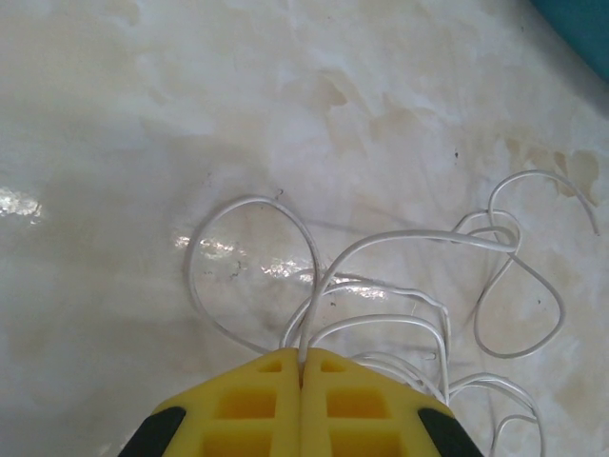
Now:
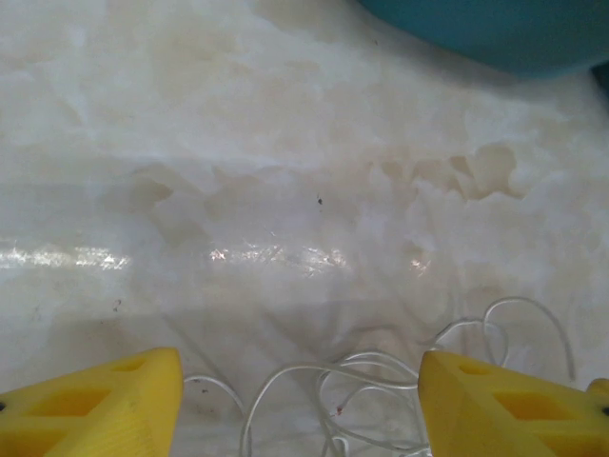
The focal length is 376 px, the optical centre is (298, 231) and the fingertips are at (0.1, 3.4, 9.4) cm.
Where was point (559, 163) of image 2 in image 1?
out of view
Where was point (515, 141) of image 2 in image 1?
[601, 155]
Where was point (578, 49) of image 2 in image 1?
out of view
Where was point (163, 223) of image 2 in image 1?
[333, 128]
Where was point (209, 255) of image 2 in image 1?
[364, 172]
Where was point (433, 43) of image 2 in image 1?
[571, 43]
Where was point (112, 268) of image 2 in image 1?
[282, 159]
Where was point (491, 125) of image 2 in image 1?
[587, 134]
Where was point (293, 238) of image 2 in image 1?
[431, 181]
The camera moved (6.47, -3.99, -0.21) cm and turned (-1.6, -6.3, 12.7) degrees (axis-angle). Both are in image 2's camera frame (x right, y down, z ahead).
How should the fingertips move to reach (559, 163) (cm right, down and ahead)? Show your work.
In image 1: out of view, so can't triangulate
Estimated depth ≈ 19.2 cm
Right of the camera ≈ 13.6 cm
Down from the camera ≈ -3.5 cm
Offset = (right, down, depth) − fingertips = (13.6, -3.5, 19.2) − (0.1, 3.4, 9.4) = (13.5, -6.9, 9.8) cm
Between the fingers? no
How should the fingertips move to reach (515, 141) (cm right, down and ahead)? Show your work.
In image 1: (601, 155)
Lens distortion: small
Corrected for the turn = (601, 155) rotated by (1.6, 6.3, -12.7) degrees = (650, 59)
Parallax in x = 650 − 515 = 135 px
Pixels from centre = 650 − 298 = 352 px
Depth = (focal length × move right − pixels from centre × move ahead) / parallax = (376 × 6.47 − 352 × (-0.21)) / 135 = (2432.72 − (-73.92)) / 135 = 2506.64 / 135 = 18.6 cm
Right of the camera = (x − centre x) × depth / focal length = (515 − 298) × 18.6 / 376 = 10.7 cm
Down from the camera = (y − centre y) × depth / focal length = (141 − 231) × 18.6 / 376 = -4.5 cm
Offset = (right, down, depth) − fingertips = (10.7, -4.5, 18.6) − (0.1, 3.4, 9.4) = (10.6, -7.9, 9.2) cm
Between the fingers? no
